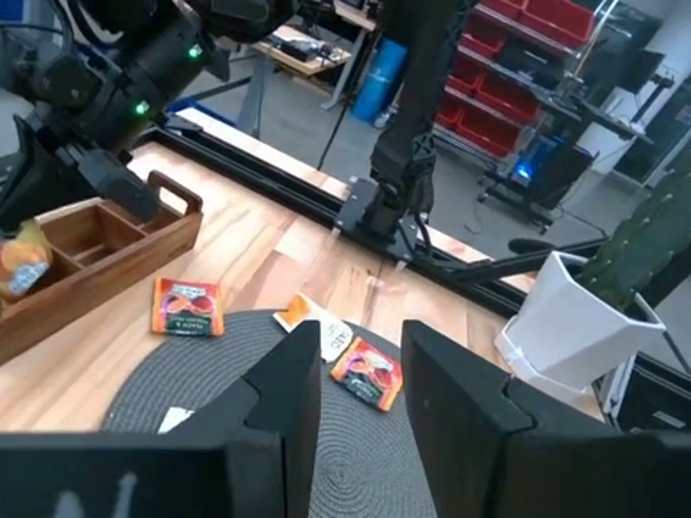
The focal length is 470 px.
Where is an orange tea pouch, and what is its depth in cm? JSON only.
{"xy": [187, 301], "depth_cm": 45.9}
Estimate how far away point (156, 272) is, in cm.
48.1
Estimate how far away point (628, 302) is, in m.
0.54
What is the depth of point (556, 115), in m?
3.68
